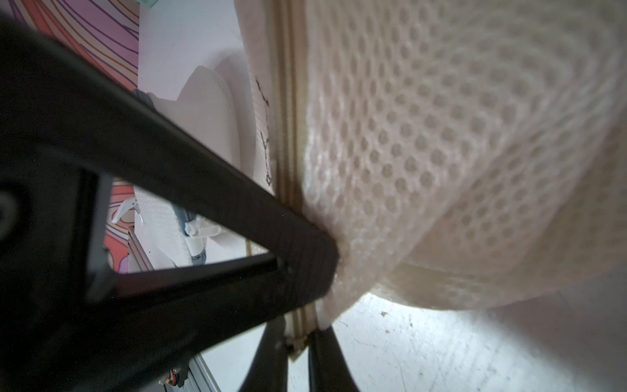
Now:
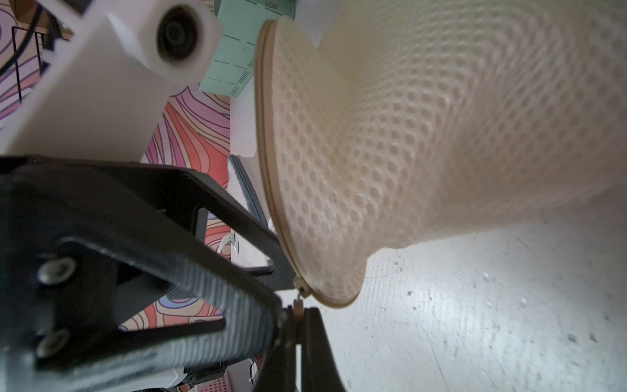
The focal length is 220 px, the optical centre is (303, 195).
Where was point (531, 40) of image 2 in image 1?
out of view
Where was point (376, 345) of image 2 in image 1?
hidden
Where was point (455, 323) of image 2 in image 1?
[438, 357]
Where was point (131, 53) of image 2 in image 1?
out of view
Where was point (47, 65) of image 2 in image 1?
out of view
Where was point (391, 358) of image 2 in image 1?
hidden
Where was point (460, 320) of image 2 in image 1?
[446, 355]
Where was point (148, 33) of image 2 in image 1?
out of view
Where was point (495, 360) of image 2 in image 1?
out of view
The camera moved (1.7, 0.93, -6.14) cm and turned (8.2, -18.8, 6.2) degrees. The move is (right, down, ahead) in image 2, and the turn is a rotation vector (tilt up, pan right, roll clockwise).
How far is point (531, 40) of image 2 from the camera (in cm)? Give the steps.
Match in image 1: out of view, so can't triangulate
Depth ≈ 7.0 cm
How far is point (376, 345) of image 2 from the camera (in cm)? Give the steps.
Match in image 1: hidden, so can't triangulate
Depth ≈ 18.8 cm
